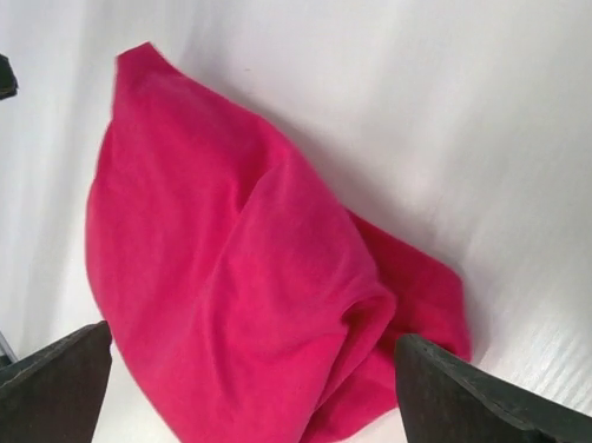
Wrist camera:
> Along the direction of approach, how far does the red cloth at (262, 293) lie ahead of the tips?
7.9 centimeters
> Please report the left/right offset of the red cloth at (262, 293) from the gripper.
0.4 centimeters right
